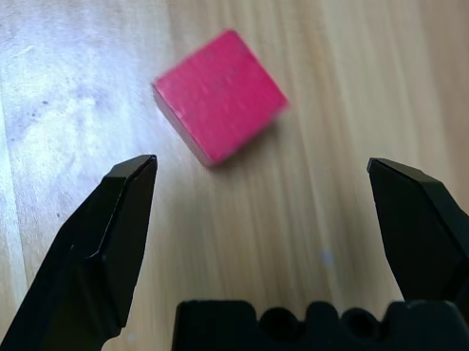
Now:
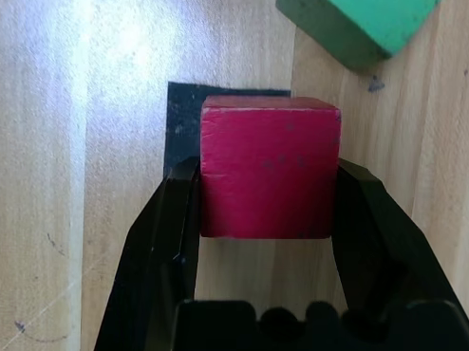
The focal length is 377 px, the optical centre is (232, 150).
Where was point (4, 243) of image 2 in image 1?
out of view
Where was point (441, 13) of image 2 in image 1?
out of view
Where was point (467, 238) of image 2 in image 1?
out of view
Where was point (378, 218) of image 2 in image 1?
on the gripper
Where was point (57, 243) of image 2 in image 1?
out of view
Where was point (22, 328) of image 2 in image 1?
out of view
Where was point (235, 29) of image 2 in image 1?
out of view
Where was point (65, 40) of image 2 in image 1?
out of view
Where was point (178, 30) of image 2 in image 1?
out of view
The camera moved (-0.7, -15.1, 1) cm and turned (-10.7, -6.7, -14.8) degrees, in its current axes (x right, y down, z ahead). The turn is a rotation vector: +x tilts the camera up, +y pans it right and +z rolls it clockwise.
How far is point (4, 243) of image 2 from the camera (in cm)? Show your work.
In image 1: out of view, so can't triangulate
Estimated depth ≈ 15.5 cm
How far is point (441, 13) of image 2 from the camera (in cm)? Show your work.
In image 1: out of view, so can't triangulate
Estimated depth ≈ 15.3 cm
